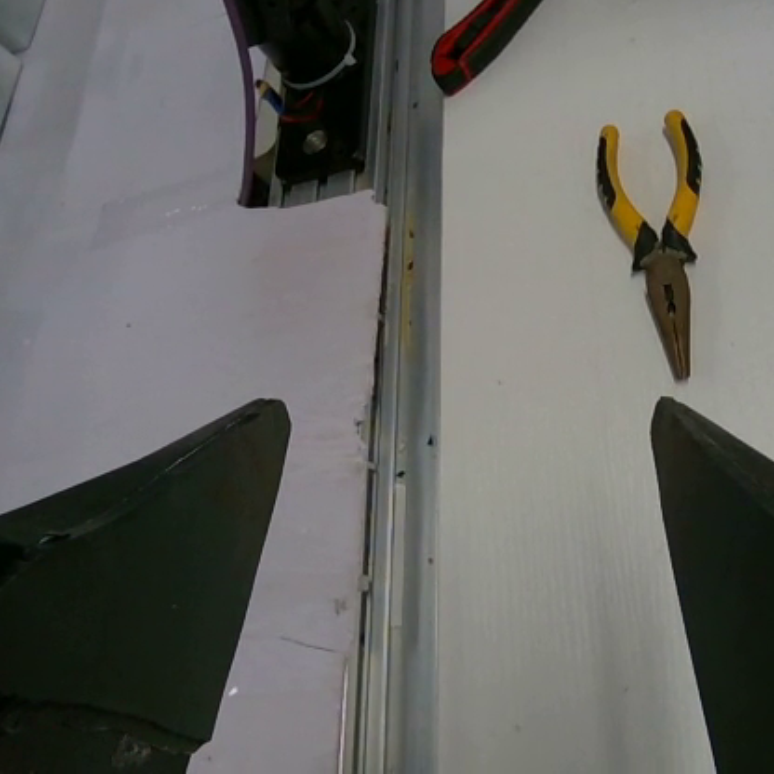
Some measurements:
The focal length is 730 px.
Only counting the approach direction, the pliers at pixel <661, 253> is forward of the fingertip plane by 20.0 cm.
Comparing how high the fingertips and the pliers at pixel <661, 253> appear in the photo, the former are lower.
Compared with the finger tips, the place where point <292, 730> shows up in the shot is lower.
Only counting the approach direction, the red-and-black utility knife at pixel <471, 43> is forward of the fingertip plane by 38.8 cm.
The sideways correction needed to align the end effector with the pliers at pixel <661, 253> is 9.2 cm to the right.
